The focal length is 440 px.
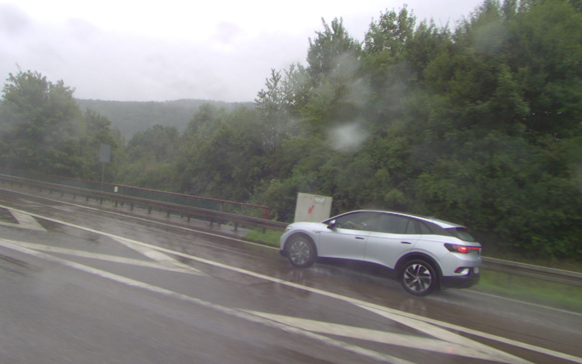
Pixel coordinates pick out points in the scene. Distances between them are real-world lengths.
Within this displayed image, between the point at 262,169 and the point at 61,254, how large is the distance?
49809mm

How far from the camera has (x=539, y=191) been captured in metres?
15.2

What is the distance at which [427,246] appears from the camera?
916cm

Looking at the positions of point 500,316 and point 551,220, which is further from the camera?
point 551,220

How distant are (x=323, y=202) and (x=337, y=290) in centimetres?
889

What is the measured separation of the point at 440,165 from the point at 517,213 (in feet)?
9.84

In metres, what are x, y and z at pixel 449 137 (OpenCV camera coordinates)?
(5.89, -1.59, 17.23)

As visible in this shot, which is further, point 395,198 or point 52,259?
point 395,198

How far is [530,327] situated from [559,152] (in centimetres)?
949

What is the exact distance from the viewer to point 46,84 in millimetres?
35500

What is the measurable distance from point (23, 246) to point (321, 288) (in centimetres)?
582

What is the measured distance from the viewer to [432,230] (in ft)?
30.1

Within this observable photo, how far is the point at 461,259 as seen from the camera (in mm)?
8818

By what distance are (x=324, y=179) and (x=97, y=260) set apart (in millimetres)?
13982

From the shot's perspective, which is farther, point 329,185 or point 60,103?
point 60,103

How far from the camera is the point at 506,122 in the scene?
1736 cm

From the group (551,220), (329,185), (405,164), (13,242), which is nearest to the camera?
(13,242)

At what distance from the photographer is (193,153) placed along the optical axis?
213 ft

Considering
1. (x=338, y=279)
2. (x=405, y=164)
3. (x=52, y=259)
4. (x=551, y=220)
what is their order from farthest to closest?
(x=405, y=164)
(x=551, y=220)
(x=338, y=279)
(x=52, y=259)

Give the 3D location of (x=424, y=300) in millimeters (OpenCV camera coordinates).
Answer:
(2621, 2260, 9007)

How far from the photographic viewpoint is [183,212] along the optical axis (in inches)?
719

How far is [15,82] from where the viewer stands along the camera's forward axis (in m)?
35.2

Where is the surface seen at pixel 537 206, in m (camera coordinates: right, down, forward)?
(8.03, 0.81, 15.38)
